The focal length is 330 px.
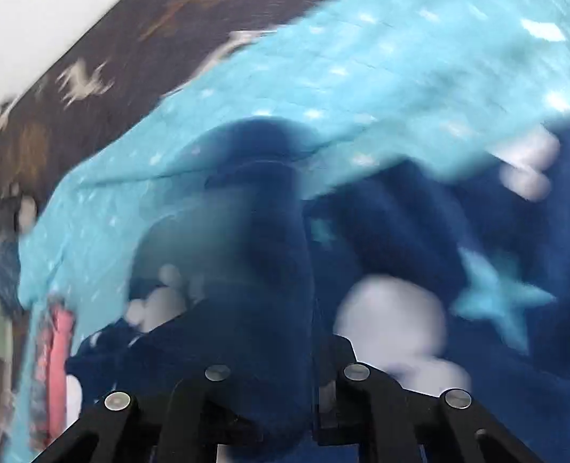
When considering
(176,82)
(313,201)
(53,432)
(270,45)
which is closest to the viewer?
(313,201)

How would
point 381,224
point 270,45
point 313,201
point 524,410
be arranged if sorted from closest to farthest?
point 524,410 → point 381,224 → point 313,201 → point 270,45

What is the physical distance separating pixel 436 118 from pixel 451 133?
33 mm

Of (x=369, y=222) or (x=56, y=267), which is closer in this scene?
(x=369, y=222)

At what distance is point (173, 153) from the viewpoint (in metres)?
0.565

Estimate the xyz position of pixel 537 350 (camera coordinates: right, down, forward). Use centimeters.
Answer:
(11.3, 5.5, 10.9)

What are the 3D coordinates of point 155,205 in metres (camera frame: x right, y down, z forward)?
(-0.234, -0.046, 0.563)

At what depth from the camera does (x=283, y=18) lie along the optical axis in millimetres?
558

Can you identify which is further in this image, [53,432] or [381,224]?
[53,432]

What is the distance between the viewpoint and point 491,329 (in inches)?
5.02

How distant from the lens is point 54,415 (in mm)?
356

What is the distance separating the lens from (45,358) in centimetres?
40.0

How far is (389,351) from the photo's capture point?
5.98 inches

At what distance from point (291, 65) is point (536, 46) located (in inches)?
15.37

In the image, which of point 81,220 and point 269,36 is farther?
point 81,220

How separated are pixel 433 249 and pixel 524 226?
5.7cm

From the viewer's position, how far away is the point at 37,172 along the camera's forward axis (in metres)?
0.890

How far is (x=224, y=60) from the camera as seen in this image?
569 mm

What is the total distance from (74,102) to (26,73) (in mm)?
385

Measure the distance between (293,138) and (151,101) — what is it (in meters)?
0.436

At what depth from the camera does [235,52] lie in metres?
0.565

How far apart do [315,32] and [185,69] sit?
315 mm

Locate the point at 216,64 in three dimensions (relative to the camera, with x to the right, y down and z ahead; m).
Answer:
(-0.137, -0.330, 0.582)
